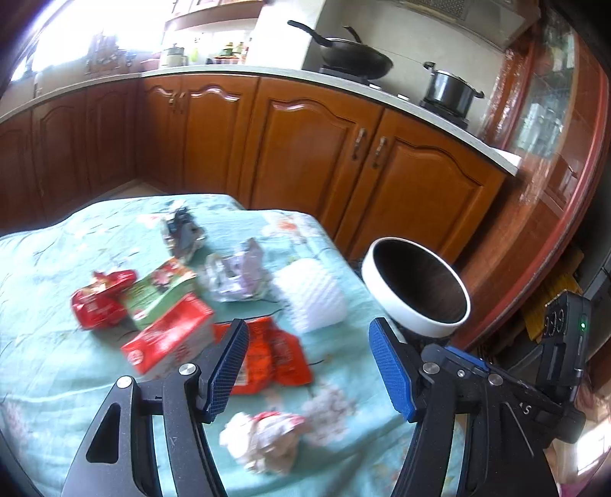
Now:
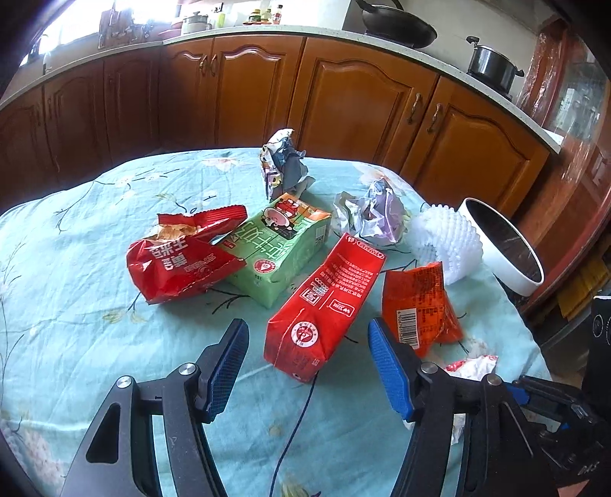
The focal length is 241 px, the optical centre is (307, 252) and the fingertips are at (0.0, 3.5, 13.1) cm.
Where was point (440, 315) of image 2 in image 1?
[266, 361]
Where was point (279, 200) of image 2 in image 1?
[164, 263]
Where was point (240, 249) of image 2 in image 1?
[128, 301]
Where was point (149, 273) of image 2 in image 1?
[82, 311]
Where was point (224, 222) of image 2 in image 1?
[123, 281]
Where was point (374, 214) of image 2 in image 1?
[236, 272]
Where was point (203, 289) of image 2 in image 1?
[112, 323]
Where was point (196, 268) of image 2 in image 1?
[102, 312]
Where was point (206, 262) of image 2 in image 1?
[107, 308]
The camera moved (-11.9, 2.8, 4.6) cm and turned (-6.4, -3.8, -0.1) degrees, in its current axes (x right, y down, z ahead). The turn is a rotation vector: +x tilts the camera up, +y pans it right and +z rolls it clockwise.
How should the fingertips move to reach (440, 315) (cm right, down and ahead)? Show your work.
Match in image 1: (266, 361)
Lens distortion: too large to triangulate
Estimated depth: about 15.3 cm
Right of the camera: about 9.8 cm
Down from the camera: about 4.6 cm
From the fingertips = (right, down, depth) - fingertips = (9.8, 4.6, 15.3) - (0.0, 3.5, 13.1) = (9.8, 1.1, 2.2) cm
Between the fingers? no
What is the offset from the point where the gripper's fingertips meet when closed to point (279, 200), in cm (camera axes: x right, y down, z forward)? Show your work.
Match in image 1: (164, 263)
Lens distortion: too large to triangulate
Estimated depth: about 19.1 cm
Right of the camera = (x - centre x) * depth / focal length = (279 - 307) * 19.1 / 241 = -2.2 cm
Down from the camera = (y - centre y) * depth / focal length = (200 - 252) * 19.1 / 241 = -4.1 cm
From the fingertips = (right, down, depth) - fingertips = (-2.2, -4.1, 19.1) - (0.0, 3.5, 13.1) = (-2.2, -7.6, 6.0) cm
Between the fingers? no
